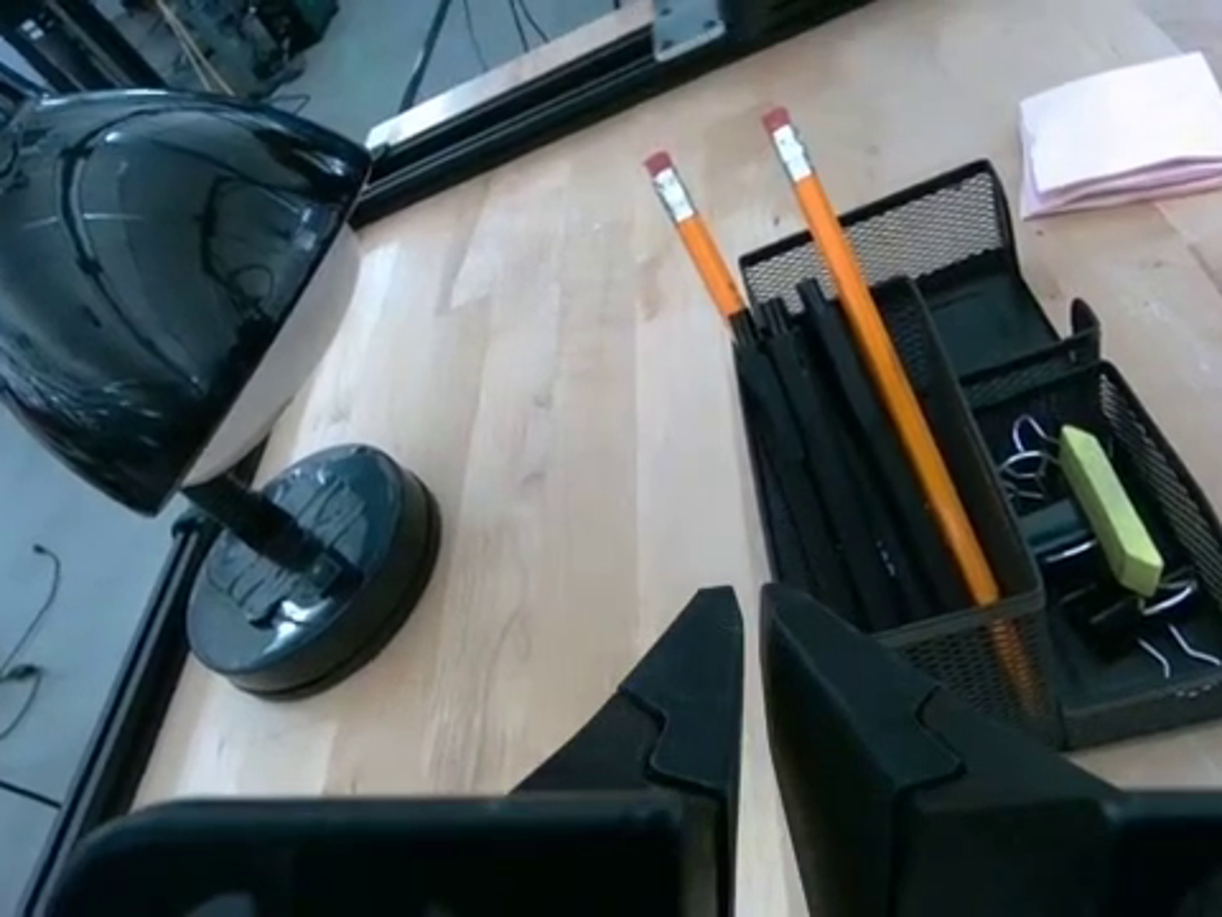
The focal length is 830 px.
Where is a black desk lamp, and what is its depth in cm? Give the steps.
Position in the image: (123, 217)
Endpoints: (10, 408), (338, 138)
Size in the image = √((338 - 10)² + (408 - 138)²) = 425 px
Physical size ≈ 11.7 cm
Distance = focal length · physical size / size in the image = 830 · 11.7 / 425 = 22.8 cm
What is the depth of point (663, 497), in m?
0.352
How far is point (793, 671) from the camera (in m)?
0.086
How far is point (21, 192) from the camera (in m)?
0.206
